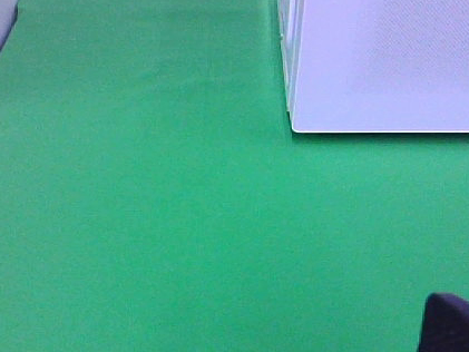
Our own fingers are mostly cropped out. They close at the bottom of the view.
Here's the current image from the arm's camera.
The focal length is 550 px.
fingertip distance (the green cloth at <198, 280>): 32.1 centimeters
